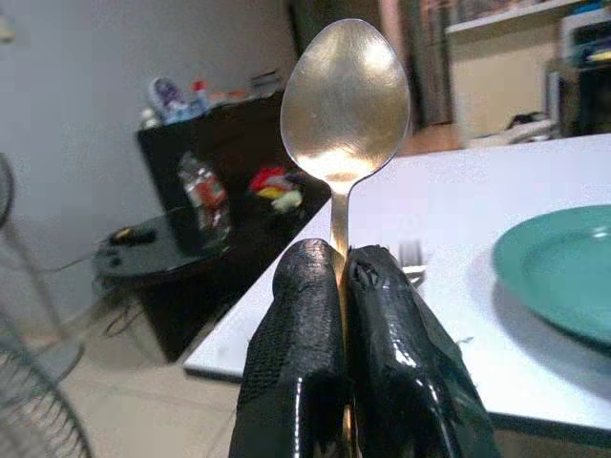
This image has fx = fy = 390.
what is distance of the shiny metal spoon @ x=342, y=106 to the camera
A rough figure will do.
12 cm
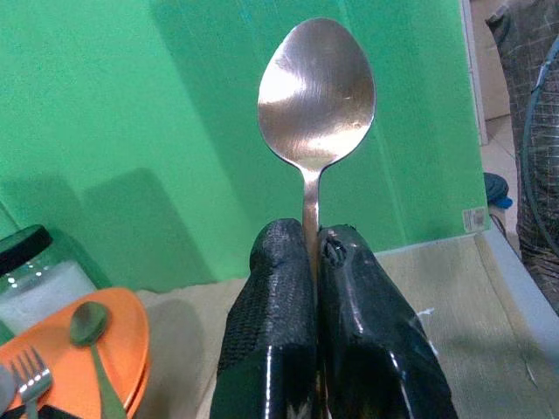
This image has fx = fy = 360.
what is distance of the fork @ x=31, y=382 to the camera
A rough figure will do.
31 cm
